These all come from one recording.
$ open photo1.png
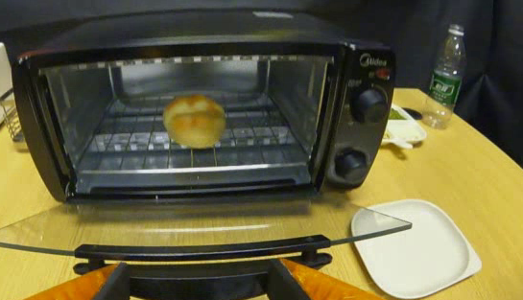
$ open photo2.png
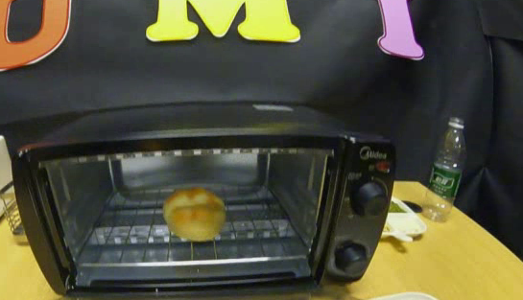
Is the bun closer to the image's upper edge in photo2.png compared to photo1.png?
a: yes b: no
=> b
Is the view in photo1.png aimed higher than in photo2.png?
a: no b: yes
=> a
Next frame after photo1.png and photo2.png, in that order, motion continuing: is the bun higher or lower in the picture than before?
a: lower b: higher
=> a
